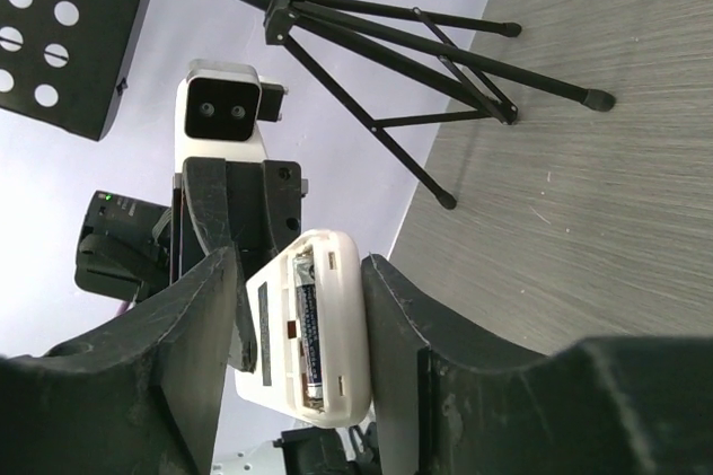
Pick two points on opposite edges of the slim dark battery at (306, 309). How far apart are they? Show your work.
True size ≈ 4.0 cm
Edges: (302, 253), (313, 400)
Size in the image = √((313 − 302)² + (400 − 253)²) = 147 px
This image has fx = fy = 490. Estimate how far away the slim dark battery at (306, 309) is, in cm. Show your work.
Distance = focal length × true size ÷ size in the image = 490 × 4.0 ÷ 147 = 13.3 cm
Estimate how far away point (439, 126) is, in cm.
72.5
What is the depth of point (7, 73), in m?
0.486
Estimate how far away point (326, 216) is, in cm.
78.6
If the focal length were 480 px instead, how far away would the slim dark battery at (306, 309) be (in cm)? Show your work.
Distance = focal length × true size ÷ size in the image = 480 × 4.0 ÷ 147 = 13.1 cm
